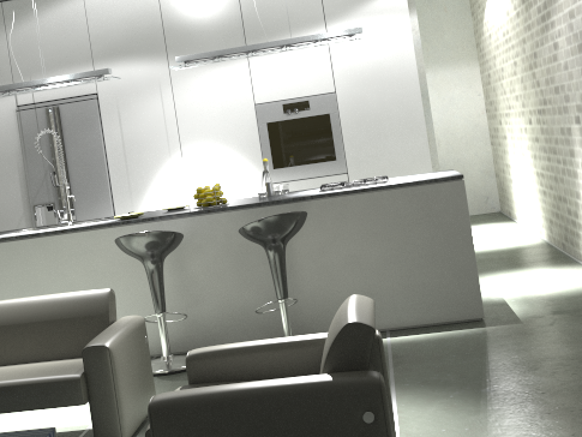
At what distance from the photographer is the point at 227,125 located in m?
9.22

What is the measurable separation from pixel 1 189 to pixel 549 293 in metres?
4.74

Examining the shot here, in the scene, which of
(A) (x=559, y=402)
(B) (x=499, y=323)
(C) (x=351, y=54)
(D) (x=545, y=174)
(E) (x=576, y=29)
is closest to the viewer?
(A) (x=559, y=402)

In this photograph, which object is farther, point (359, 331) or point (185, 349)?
point (185, 349)

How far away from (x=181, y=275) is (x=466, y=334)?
195 centimetres

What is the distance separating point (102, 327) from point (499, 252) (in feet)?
18.9

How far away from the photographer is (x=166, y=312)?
703 cm

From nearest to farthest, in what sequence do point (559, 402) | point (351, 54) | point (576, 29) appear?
1. point (559, 402)
2. point (576, 29)
3. point (351, 54)

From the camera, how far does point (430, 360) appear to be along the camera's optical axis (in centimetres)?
632

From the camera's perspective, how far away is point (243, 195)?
9.26 metres

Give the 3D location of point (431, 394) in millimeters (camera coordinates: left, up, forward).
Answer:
(-700, -883, 5559)

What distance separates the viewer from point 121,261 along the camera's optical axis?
7.45 m

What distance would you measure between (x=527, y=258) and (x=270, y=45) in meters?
3.48

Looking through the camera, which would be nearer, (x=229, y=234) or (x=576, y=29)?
(x=229, y=234)

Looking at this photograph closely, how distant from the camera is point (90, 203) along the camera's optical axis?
9324 mm

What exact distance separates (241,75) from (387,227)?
2.52 metres

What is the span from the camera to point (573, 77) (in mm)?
8319

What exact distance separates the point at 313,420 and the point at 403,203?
12.1 ft

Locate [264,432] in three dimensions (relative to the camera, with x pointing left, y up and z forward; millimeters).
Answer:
(95, -737, 3745)

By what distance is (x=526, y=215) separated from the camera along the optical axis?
483 inches

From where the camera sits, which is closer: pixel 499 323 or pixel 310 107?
pixel 499 323

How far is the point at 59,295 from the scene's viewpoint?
5838 millimetres

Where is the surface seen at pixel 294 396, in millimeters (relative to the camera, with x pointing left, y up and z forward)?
(-8, -610, 3731)
